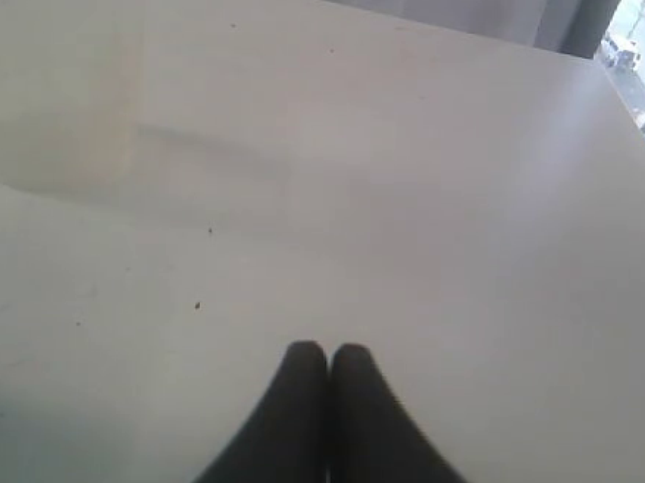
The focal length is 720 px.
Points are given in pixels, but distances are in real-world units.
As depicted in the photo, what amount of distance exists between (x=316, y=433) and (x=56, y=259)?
0.920ft

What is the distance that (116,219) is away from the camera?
376 mm

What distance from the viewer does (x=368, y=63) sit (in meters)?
0.601

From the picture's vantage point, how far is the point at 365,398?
0.100m

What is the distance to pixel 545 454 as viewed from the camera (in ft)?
1.024

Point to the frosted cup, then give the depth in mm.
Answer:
(49,50), 328 mm

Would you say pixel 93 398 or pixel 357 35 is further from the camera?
pixel 357 35

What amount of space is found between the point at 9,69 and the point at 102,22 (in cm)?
4.8

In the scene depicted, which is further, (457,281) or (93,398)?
(457,281)

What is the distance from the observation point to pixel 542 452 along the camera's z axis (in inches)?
12.27

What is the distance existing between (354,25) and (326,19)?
2.6cm

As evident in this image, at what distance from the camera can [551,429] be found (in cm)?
32.3

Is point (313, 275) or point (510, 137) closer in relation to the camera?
point (313, 275)

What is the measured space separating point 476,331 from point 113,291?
17.8 cm

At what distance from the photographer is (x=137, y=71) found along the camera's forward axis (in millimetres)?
372

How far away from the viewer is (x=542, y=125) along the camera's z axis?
0.577 m

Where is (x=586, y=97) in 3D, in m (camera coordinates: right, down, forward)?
(0.235, -0.128, 0.645)

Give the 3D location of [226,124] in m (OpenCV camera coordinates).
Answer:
(-0.063, -0.078, 0.475)
